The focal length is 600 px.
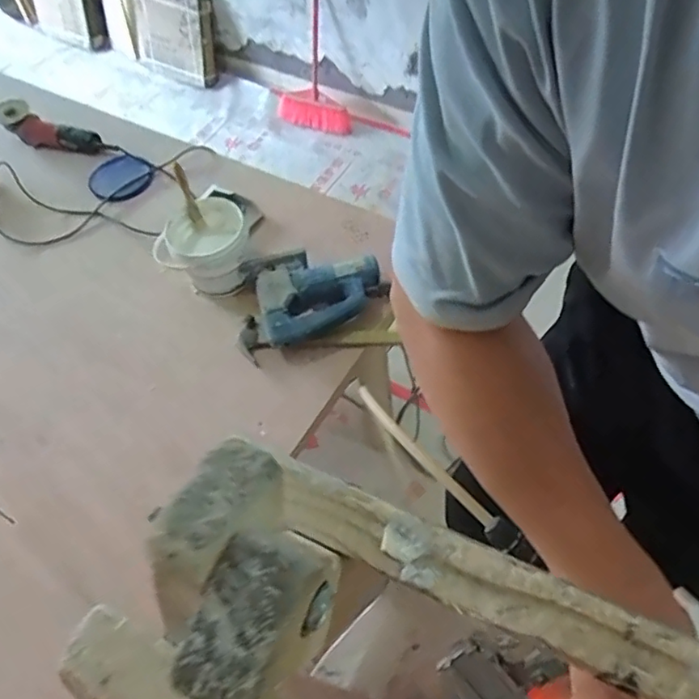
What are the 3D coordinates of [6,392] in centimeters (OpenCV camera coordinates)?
(-62.7, 7.9, 109.5)

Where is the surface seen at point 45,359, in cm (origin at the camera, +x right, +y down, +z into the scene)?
(-58.4, 1.9, 115.2)

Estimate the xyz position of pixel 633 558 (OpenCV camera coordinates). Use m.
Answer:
(0.180, 0.133, 0.380)

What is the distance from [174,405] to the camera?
1087 mm

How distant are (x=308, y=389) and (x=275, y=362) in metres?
0.085

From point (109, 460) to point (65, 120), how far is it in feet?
2.897

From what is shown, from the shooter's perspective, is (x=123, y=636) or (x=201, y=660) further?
(x=123, y=636)

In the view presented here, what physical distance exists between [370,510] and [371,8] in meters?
2.619

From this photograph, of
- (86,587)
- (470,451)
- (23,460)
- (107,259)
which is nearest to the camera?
(470,451)

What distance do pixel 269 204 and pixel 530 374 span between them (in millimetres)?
1057

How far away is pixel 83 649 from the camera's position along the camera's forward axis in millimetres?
216

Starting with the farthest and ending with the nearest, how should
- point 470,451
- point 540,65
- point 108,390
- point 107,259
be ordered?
point 107,259, point 108,390, point 470,451, point 540,65

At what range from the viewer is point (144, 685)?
20.7 centimetres

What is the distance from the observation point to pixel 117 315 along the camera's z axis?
4.017ft

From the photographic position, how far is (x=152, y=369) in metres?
1.172

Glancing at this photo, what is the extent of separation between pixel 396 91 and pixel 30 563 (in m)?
2.267

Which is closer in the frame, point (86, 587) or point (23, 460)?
point (86, 587)

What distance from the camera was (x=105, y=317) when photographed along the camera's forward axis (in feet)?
3.993

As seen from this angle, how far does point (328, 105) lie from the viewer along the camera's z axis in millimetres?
2675

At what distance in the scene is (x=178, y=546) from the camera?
0.170m

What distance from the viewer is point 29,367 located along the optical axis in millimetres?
1134

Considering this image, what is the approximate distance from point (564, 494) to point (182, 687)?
28.9 centimetres

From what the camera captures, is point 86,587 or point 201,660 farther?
point 86,587
